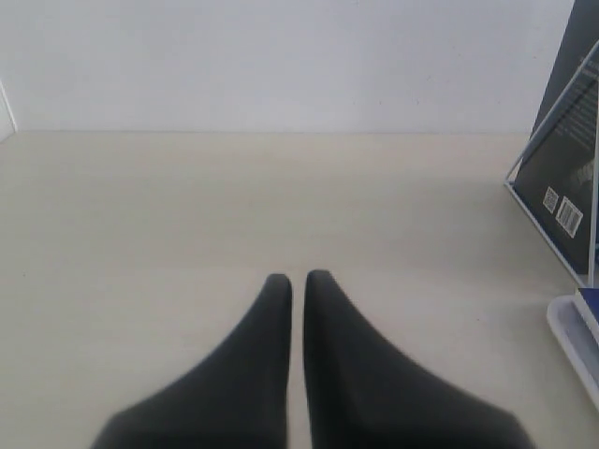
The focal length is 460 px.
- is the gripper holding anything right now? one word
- No
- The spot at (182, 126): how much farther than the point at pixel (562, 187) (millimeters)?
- 259 millimetres.
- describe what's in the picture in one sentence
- Two dark gripper fingers point over a mostly empty beige tabletop against a white wall, with a dark panel bearing white labels and a pale container with something blue cut off at the right edge.
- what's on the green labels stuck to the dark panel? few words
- Labels are white, with dark markings
